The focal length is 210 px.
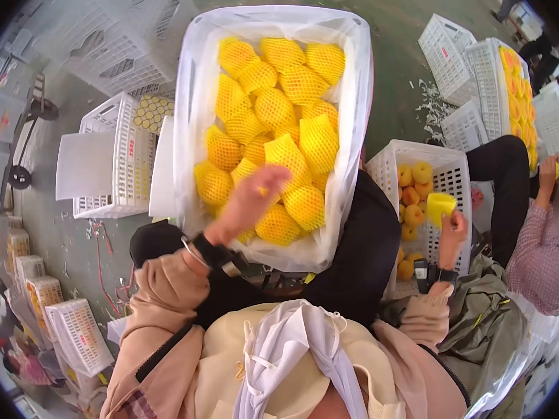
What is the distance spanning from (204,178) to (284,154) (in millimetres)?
191

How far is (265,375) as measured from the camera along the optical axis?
0.469 feet

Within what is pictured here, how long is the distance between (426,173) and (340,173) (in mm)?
447

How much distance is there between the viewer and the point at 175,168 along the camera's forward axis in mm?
417

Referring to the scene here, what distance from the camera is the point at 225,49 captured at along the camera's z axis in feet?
1.268

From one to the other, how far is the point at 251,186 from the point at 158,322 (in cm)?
23.4

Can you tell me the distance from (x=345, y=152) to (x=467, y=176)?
467 millimetres

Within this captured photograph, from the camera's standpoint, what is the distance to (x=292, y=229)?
18.42 inches

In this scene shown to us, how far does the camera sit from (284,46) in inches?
14.62

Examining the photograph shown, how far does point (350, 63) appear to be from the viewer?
0.316m

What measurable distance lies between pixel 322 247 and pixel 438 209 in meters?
0.268

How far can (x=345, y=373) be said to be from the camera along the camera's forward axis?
0.507ft

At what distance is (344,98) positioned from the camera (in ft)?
1.173

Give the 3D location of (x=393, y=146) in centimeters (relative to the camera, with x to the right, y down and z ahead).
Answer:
(30.0, -16.5, 48.9)

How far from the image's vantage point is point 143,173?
0.717 meters

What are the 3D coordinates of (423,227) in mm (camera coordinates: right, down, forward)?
(528, 65, 651)

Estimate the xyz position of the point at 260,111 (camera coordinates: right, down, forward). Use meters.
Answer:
(-0.042, -0.219, 0.440)
